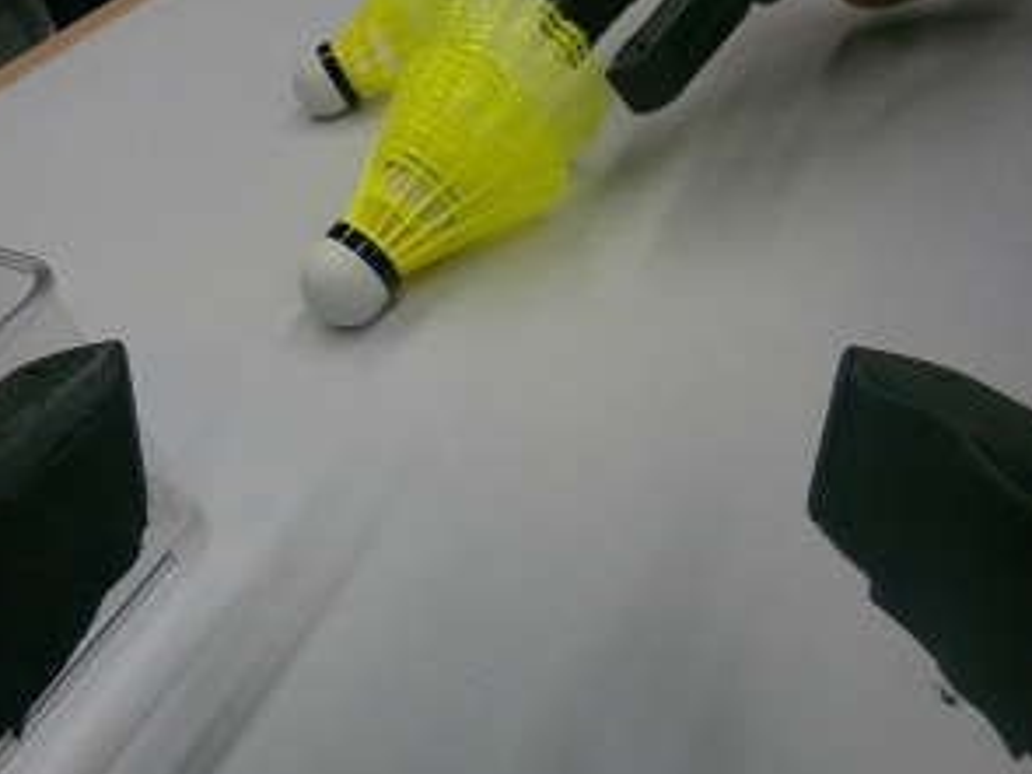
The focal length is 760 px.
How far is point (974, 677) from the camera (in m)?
0.071
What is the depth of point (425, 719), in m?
0.147
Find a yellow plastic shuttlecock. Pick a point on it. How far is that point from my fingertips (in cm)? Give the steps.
Where the fingertips would meet: at (492, 453), depth ≈ 11.2 cm
Yellow plastic shuttlecock: at (502, 89), depth ≈ 22.0 cm
Forward = object depth - fingertip depth = 22.0 - 11.2 = 10.8 cm
Right of the fingertips ≈ 1.3 cm
Down from the fingertips ≈ -10.0 cm
Distance = sqrt(forward^2 + right^2 + down^2) = sqrt(10.8^2 + 1.3^2 + (-10.0)^2) = 14.8 cm
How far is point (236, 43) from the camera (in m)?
0.404
